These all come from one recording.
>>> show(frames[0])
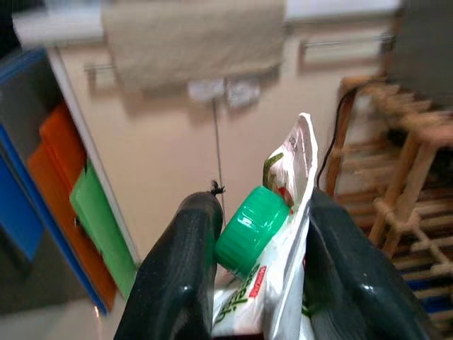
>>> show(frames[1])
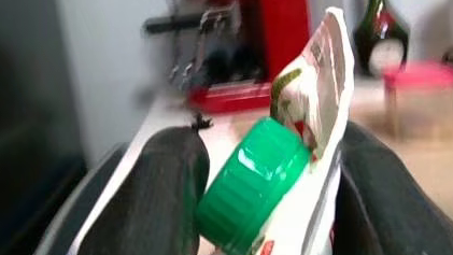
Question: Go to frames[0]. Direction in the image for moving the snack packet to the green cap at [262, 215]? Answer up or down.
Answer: up

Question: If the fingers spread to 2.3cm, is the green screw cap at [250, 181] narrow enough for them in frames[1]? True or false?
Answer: True.

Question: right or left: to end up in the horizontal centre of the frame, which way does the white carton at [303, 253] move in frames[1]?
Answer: left

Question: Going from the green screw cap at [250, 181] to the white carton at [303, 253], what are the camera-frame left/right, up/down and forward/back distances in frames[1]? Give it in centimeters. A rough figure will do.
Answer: 1 right, 1 down, 1 back

